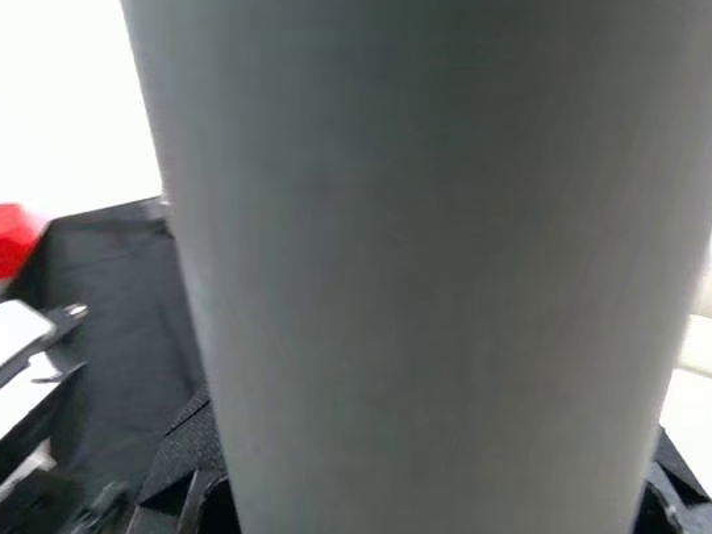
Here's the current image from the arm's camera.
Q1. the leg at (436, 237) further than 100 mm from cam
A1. no

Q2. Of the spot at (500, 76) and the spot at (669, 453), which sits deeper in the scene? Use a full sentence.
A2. Measured from the camera, the farther of the spot at (500, 76) and the spot at (669, 453) is the spot at (669, 453).

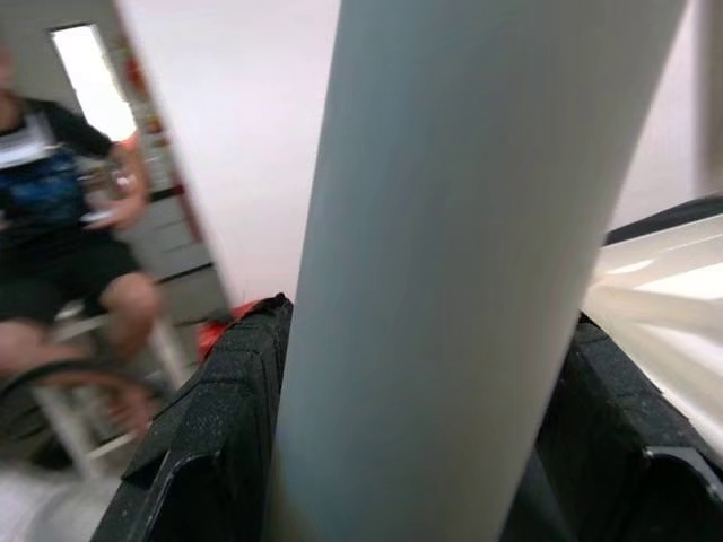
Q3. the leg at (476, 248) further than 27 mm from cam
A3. yes

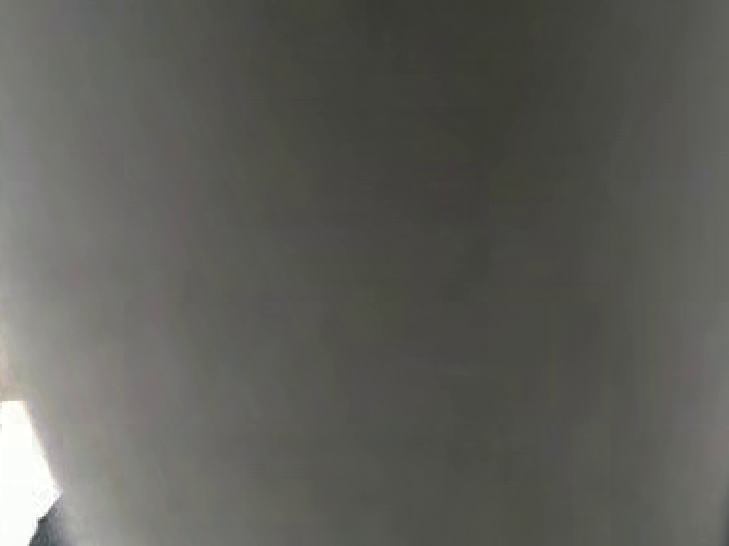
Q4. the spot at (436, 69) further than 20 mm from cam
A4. yes

